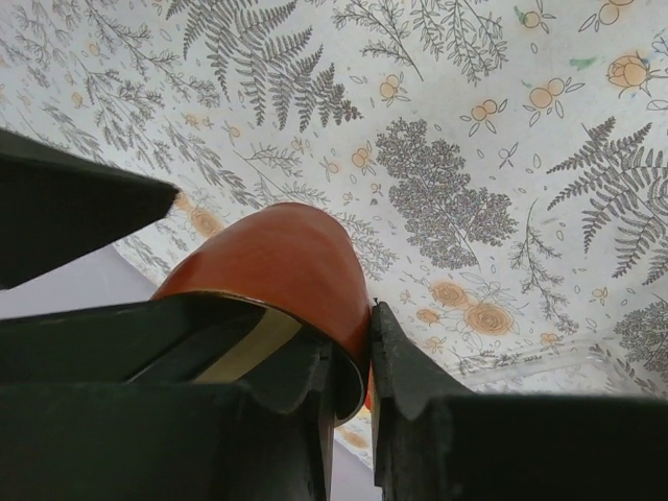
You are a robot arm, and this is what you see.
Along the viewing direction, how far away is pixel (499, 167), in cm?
29.2
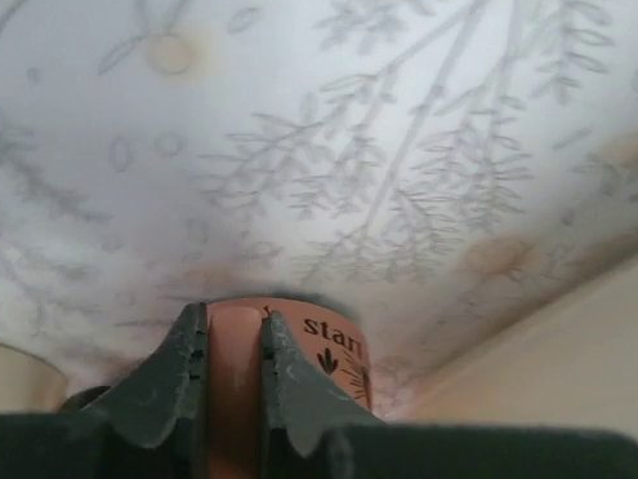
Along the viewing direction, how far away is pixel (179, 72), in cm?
9.8
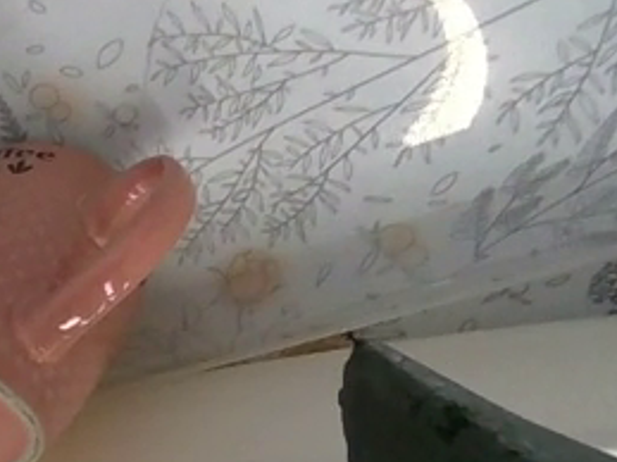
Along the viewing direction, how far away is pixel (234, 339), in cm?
33.4
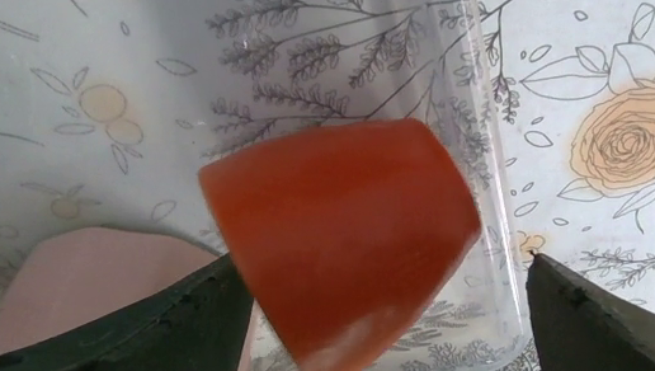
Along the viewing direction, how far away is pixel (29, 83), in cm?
15.6
